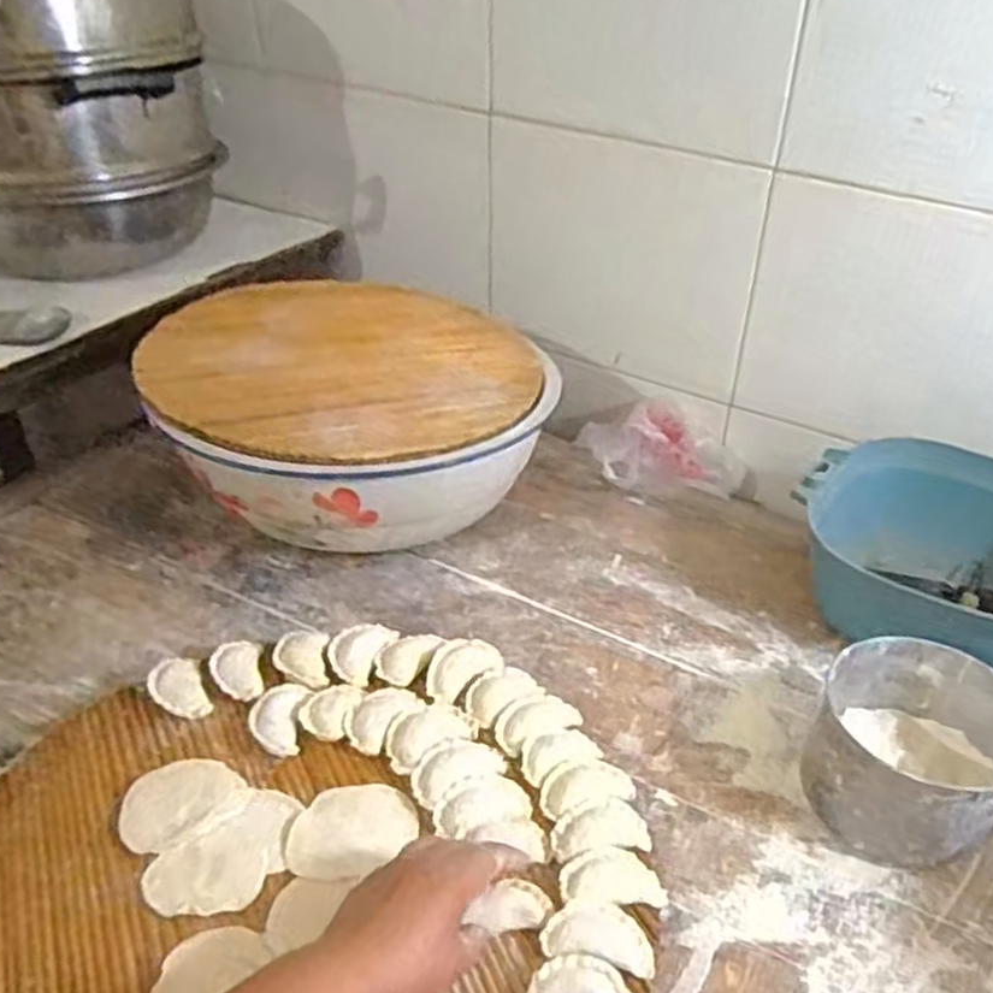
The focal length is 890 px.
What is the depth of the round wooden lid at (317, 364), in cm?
82.9
